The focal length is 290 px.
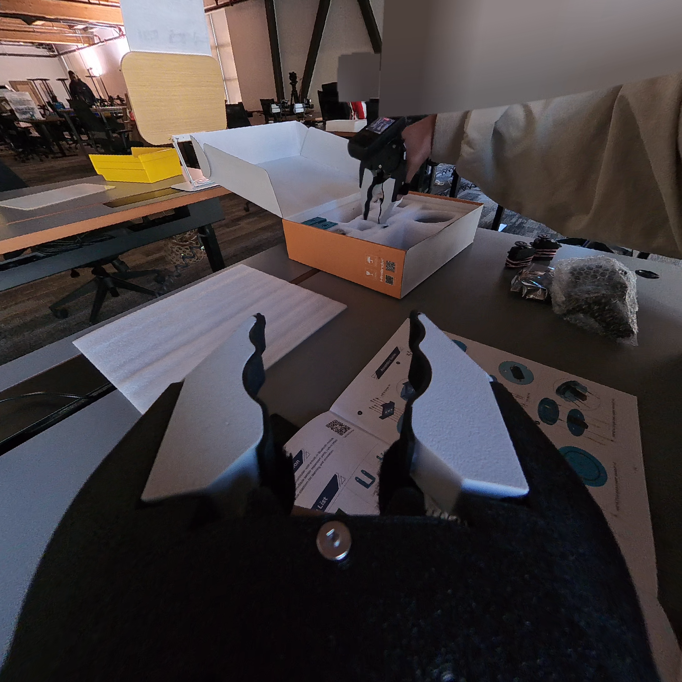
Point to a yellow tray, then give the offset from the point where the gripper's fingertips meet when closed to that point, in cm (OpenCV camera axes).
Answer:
(136, 168), offset (-84.2, -69.7, 102.6)

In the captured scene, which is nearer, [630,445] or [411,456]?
[411,456]

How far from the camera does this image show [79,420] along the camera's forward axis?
325 millimetres

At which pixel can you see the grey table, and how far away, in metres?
(369, 332), 0.433 metres

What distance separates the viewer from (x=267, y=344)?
41.1 centimetres

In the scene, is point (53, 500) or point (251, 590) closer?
point (251, 590)

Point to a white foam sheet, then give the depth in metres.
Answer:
(206,332), 0.437 metres

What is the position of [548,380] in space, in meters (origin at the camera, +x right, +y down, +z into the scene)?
(0.255, 0.048, 0.352)

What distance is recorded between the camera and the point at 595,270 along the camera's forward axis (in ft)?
1.41

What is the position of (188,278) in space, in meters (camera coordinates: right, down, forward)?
(-1.164, -0.477, 2.177)

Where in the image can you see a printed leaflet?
[526, 398]

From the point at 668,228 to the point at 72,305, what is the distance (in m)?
2.69

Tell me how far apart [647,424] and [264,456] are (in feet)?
1.38

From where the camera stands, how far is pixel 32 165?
471.5 centimetres

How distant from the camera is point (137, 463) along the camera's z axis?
0.07m

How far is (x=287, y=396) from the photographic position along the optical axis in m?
0.34

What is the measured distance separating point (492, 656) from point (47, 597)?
0.07m

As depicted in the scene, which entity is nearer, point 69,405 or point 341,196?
point 69,405

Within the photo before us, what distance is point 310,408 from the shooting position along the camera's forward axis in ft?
1.08

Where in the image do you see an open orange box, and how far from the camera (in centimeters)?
(343,254), 52.2 centimeters

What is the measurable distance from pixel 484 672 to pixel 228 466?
0.05 metres

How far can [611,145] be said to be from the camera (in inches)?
15.28
